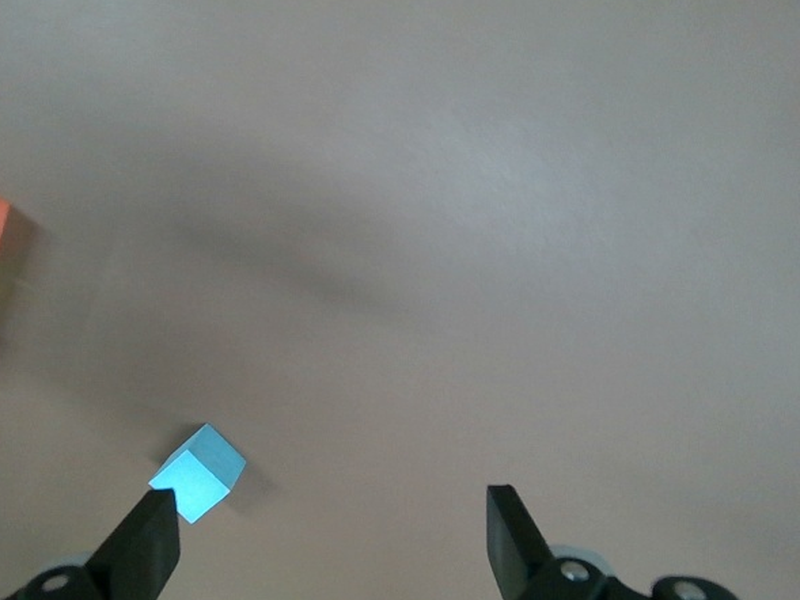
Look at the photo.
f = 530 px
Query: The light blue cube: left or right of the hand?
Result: left
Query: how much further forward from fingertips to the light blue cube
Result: about 33.6 cm
